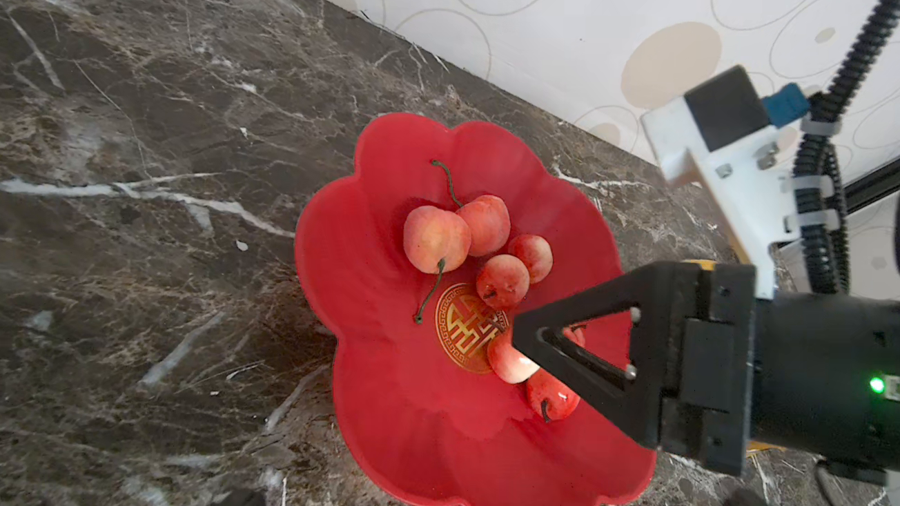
Measured from the camera's view, what's the offset of the pink fruit at (435, 240) from the peach at (504, 277) in left/right, up/down and forward/back? Report lengths in centimeters. No need to be exact. Use signs: + is right and down and forward.
Answer: (-4, -2, -3)
To get to the pink fruit at (435, 240), does the red bowl at (449, 441) need to travel up or down in the frame?
Answer: up
Is the pink fruit at (435, 240) less wide than 10 centimeters? (yes/no)
Answer: Yes.
Would the peach be too wide for fingers opened to 1.6 centimeters? (yes/no)
Answer: Yes.
